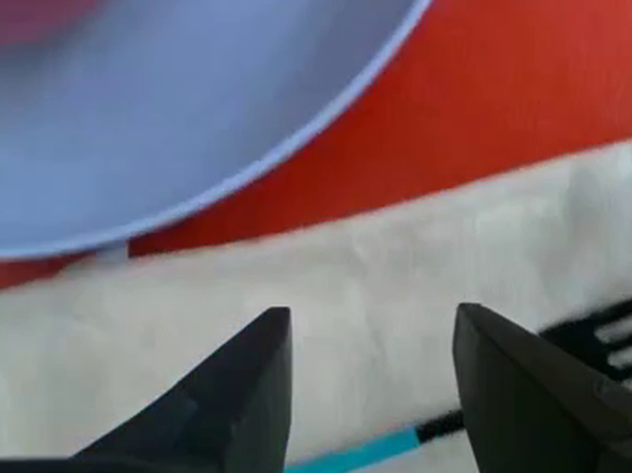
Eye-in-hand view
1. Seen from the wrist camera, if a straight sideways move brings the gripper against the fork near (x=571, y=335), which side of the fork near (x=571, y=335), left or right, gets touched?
Left
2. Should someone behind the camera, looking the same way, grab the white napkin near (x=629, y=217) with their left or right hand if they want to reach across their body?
Left
